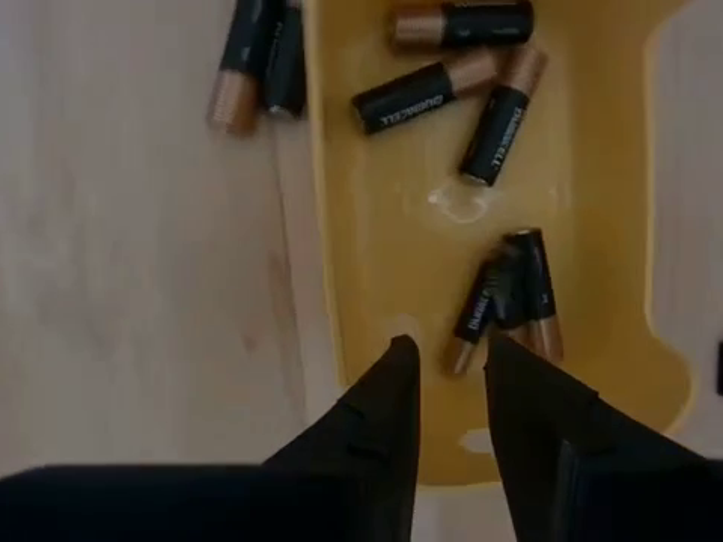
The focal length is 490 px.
**What depth would a depth sensor at the camera report for the surface at x=713, y=282 in inches?**
It's roughly 7.7 inches from the lens.

**Please determine whether the yellow tray @ x=606, y=196 is closer to the camera than the surface at x=336, y=420.**
No

**Distance of the surface at x=264, y=342 from the lens in inches?**
Its depth is about 7.0 inches.

**Say how far the surface at x=713, y=282 is from the yellow tray @ x=606, y=196. (in inches)**
Roughly 3.0 inches.

**What's farther from the viewpoint: the surface at x=716, y=243 or the surface at x=79, y=258?**
I'd go with the surface at x=716, y=243.

**Compute the depth of the surface at x=603, y=294 in camera coordinates. (in inches)**
The depth is 6.8 inches.

**Quick one: depth of the surface at x=45, y=462 in inches?**
Close to 6.8 inches.

